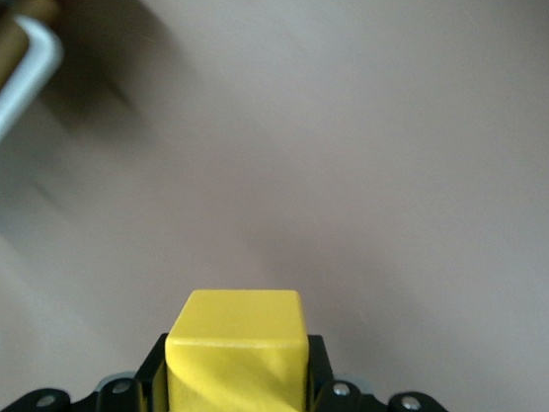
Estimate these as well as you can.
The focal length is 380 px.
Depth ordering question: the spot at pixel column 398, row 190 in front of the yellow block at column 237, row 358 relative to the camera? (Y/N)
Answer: N
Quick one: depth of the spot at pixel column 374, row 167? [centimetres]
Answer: 41.8
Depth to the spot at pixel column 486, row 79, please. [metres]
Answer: 0.389
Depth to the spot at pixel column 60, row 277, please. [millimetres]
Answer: 504
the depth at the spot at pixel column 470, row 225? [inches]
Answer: 16.2
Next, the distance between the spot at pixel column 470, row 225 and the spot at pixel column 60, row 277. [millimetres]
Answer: 512
